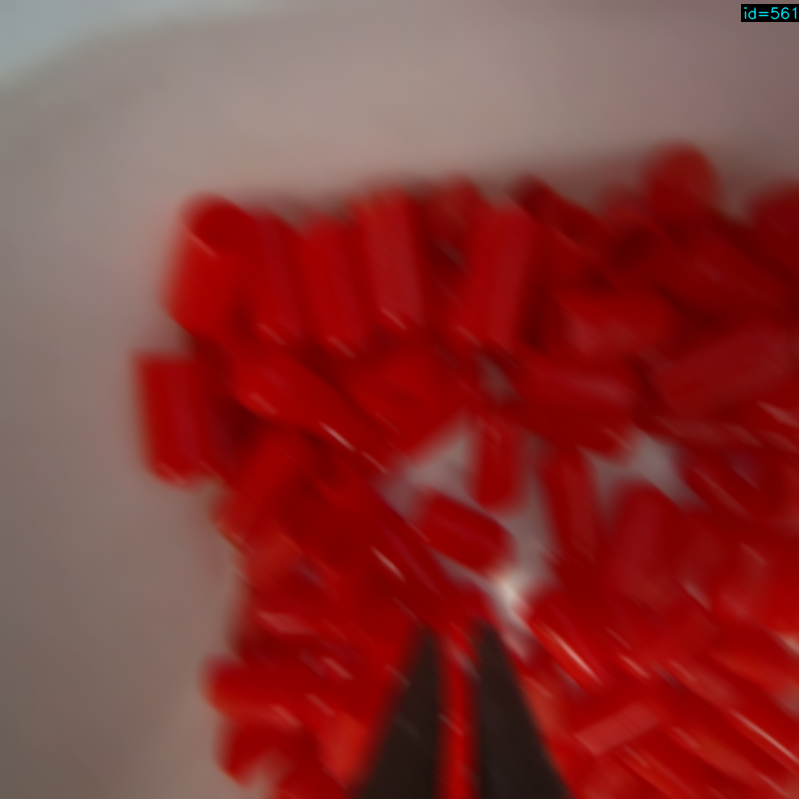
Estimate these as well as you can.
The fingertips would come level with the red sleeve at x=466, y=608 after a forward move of 1.3 centimetres.
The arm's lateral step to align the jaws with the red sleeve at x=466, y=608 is 0.3 centimetres right.
